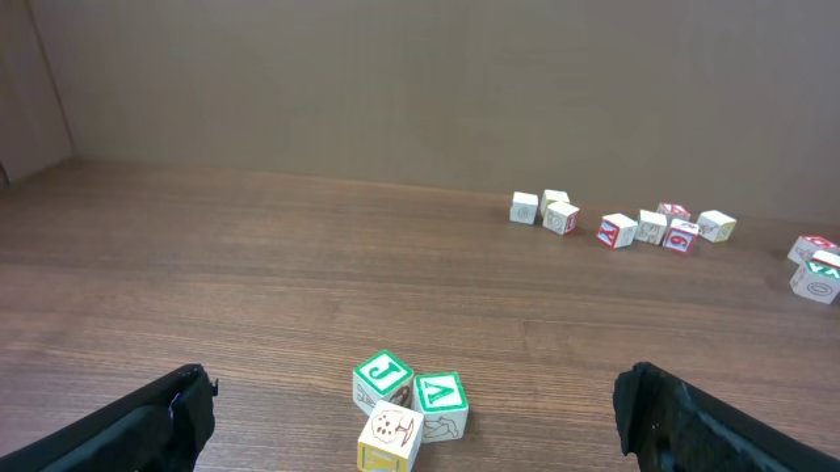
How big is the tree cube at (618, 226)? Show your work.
Actual span ≈ 4.0 cm
Opposite edges: (611, 247), (623, 215)
Span in pixels = √((623 − 611)² + (247 − 215)²) = 34 px
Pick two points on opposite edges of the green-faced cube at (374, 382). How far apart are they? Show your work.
Actual span ≈ 3.8 cm
Opposite edges: (353, 382), (411, 382)
Span in pixels = 411 − 353 = 58 px
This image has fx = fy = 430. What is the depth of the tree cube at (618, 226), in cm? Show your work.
Depth = focal length × actual span / span in pixels = 430 × 4.0 / 34 = 50.6 cm
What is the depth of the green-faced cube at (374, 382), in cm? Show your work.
Depth = focal length × actual span / span in pixels = 430 × 3.8 / 58 = 28.2 cm
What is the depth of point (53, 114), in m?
0.605
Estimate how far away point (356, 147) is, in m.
0.610
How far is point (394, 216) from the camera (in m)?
0.531
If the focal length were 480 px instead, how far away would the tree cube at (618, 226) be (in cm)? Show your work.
Depth = focal length × actual span / span in pixels = 480 × 4.0 / 34 = 56.5 cm
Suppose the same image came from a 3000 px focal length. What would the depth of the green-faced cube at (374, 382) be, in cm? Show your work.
Depth = focal length × actual span / span in pixels = 3000 × 3.8 / 58 = 196.6 cm
